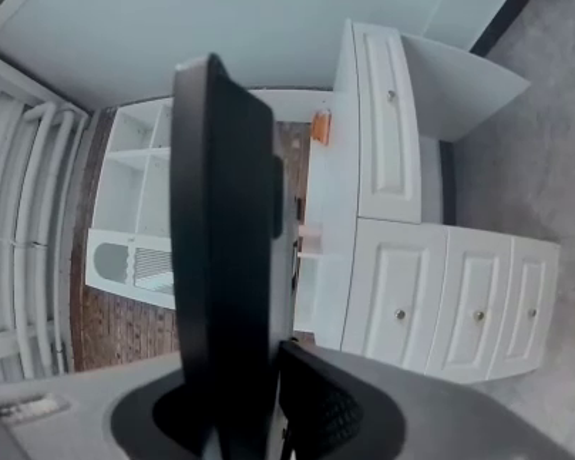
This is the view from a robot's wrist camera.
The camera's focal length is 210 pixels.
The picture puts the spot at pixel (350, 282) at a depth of 44 centimetres.
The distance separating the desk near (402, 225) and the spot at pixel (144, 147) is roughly 138 centimetres.
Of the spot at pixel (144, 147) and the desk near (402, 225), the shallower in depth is the desk near (402, 225).
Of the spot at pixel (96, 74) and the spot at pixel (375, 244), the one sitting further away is the spot at pixel (96, 74).
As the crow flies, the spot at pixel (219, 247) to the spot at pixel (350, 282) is 43 centimetres.
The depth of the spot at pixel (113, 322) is 114 centimetres.
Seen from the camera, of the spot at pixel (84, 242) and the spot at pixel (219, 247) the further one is the spot at pixel (84, 242).
